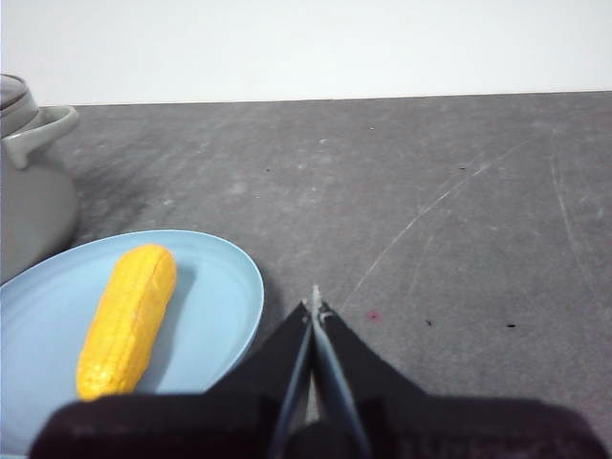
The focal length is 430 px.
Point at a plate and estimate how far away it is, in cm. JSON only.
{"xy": [215, 316], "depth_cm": 30.4}
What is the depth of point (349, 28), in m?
0.676
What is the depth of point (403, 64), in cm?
69.4
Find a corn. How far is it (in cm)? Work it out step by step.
Pixel: (129, 318)
Edge pixels: (95, 313), (157, 335)
Apparent size = √((157 - 95)² + (335 - 313)²) = 66 px
True size ≈ 3.9 cm
Distance from the camera = focal length × true size / apparent size = 430 × 3.9 / 66 = 25.4 cm
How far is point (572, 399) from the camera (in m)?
0.236
